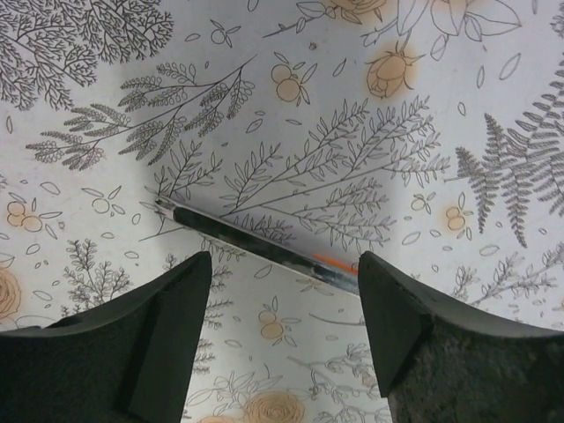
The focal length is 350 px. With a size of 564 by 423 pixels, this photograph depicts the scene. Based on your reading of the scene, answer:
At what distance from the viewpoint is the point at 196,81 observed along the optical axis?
0.492 ft

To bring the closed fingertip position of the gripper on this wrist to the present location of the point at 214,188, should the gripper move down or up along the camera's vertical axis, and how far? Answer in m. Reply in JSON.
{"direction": "up", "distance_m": 0.032}

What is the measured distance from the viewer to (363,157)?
6.48 inches

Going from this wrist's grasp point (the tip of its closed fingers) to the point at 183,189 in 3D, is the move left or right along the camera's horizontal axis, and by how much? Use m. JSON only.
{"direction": "left", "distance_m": 0.048}

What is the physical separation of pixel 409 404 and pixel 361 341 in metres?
0.118

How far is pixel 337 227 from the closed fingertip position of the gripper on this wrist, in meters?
0.041

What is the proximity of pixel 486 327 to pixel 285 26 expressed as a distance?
133mm

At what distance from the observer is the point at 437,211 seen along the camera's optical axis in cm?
17.6

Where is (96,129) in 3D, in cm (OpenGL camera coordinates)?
(-8.6, 3.9, -15.5)

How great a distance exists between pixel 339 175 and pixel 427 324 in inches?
3.97

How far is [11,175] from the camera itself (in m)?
0.161

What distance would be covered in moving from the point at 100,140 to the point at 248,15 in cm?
8.6

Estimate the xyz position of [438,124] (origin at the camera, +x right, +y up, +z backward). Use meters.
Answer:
(0.072, 0.043, -0.161)

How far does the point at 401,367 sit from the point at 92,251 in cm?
15.6

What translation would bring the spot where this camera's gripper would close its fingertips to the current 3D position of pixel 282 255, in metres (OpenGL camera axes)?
(-0.001, -0.002, -0.031)

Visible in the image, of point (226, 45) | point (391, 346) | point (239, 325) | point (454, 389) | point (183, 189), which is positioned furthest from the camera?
point (239, 325)

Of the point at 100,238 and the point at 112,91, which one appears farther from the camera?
the point at 100,238

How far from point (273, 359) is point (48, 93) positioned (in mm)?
178

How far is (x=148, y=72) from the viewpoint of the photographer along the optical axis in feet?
0.485

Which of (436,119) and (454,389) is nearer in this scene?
(454,389)

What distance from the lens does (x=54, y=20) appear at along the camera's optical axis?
13.9 cm

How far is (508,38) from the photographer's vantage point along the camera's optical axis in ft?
0.488

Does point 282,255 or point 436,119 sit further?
point 282,255

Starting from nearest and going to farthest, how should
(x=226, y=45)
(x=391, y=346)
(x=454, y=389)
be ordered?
(x=454, y=389), (x=391, y=346), (x=226, y=45)

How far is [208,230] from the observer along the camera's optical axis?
0.172m

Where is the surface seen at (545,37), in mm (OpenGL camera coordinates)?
(114, 78, -149)

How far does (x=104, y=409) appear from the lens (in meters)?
0.068
